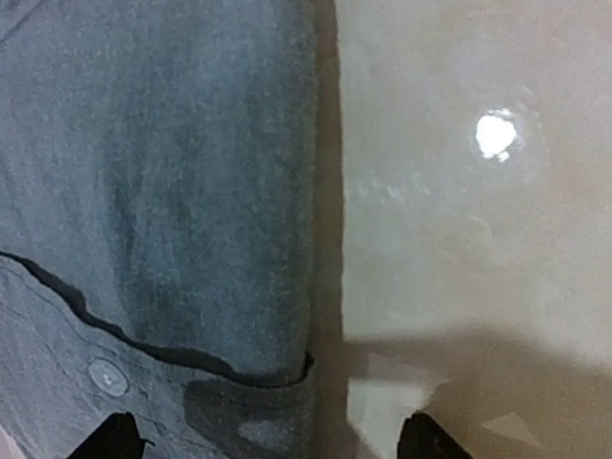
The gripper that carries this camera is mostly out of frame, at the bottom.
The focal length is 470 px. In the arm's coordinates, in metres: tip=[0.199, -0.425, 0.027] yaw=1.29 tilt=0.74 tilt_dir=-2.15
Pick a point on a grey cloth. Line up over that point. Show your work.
Grey cloth: pixel (103, 138)
Spot straight below the gripper: (305, 413)
Gap right in the picture ~ -0.067 m
Gap up in the picture ~ 0.060 m
Picture right, in the arm's axes = (cos(yaw), sin(yaw)) = (cos(1.29), sin(1.29)) = (0.277, 0.961)
Picture up, in the arm's axes = (-sin(yaw), cos(yaw)) = (-0.961, 0.277)
Move = gap right * picture right + gap up * picture up = -0.067 * (0.277, 0.961) + 0.060 * (-0.961, 0.277) = (-0.076, -0.048) m
New position = tip + move = (0.199, -0.425) + (-0.076, -0.048) = (0.123, -0.473) m
Length of the move = sqrt((-0.076)**2 + (-0.048)**2) = 0.090 m
Lined up already (within 0.02 m)? 0.090 >= 0.02, so no
